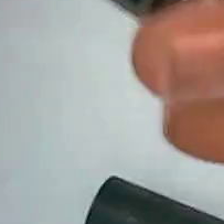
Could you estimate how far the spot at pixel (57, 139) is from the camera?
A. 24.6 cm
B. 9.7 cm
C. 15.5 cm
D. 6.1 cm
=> A
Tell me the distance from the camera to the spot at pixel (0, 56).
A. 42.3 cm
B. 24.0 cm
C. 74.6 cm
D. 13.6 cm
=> B
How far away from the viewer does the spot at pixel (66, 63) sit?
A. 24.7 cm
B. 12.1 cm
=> A
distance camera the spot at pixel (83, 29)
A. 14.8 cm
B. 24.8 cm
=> B
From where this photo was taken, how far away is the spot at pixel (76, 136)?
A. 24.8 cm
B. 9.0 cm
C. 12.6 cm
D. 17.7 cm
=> A
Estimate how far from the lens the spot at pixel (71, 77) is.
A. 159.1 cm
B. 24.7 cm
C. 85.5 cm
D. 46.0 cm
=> B
